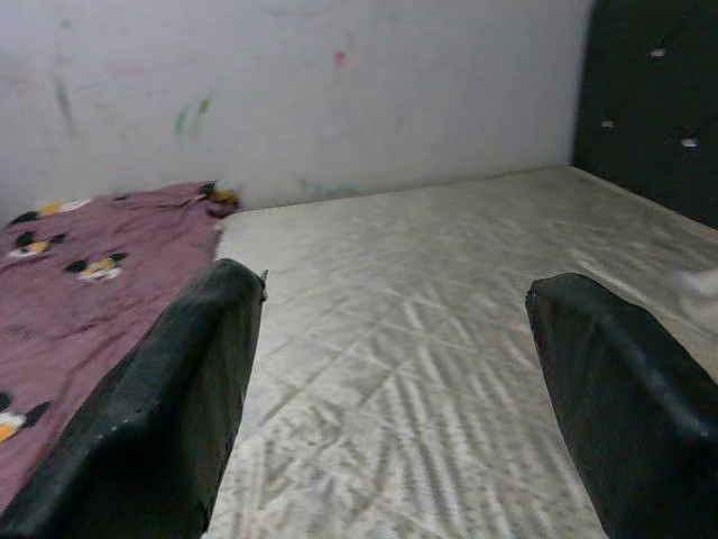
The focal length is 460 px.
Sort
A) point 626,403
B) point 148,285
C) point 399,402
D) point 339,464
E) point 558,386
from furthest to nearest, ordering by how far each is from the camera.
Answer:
1. point 148,285
2. point 399,402
3. point 339,464
4. point 558,386
5. point 626,403

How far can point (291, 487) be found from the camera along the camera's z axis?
53.1 centimetres

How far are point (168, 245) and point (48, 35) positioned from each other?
22.85 inches

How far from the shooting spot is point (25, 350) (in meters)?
0.792

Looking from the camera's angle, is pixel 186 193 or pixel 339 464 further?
pixel 186 193

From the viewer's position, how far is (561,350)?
0.090 meters

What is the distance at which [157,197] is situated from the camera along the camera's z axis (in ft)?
4.182

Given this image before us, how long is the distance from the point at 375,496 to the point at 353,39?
1.112m

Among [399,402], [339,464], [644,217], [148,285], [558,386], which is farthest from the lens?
[644,217]

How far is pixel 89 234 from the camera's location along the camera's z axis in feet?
3.808

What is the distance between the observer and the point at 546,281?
0.338 ft

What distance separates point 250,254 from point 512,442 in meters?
0.731

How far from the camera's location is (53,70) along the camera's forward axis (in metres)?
1.145

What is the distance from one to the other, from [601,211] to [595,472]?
120.1cm

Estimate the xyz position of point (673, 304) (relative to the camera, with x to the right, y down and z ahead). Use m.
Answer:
(0.539, 0.067, 0.780)

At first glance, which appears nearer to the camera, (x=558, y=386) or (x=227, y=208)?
(x=558, y=386)

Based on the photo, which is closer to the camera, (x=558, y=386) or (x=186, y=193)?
(x=558, y=386)

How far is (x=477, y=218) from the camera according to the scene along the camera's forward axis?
1.160 metres

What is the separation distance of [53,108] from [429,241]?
39.93 inches

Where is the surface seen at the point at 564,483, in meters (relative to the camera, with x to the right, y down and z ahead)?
(0.228, 0.239, 0.504)

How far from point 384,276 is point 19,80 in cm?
103.2

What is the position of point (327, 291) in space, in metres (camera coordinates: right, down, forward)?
(-0.060, 0.051, 0.910)

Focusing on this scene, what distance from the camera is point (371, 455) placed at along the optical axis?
22.04 inches
